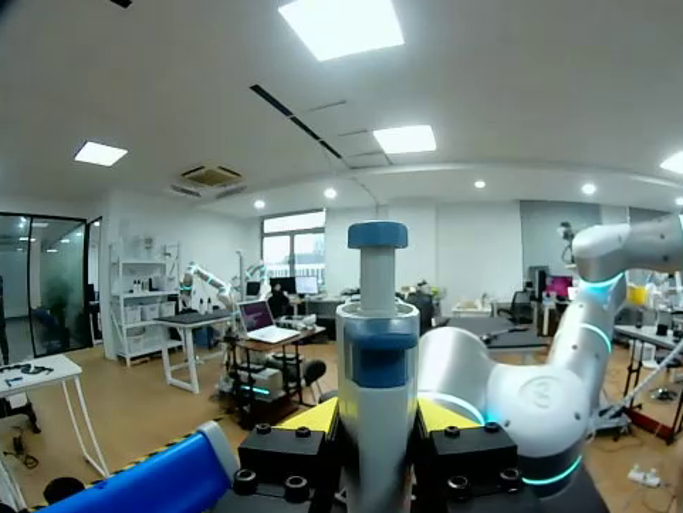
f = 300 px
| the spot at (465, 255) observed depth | 4.98 meters |
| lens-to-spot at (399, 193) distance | 4.94 meters |
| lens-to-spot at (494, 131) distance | 2.62 meters |
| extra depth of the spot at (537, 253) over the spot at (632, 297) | 1.61 meters |
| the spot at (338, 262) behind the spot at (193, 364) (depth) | 3.12 meters |
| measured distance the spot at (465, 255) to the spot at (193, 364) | 4.49 meters |
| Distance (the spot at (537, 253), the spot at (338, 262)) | 3.71 meters |
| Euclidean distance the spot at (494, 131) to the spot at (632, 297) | 3.36 meters |
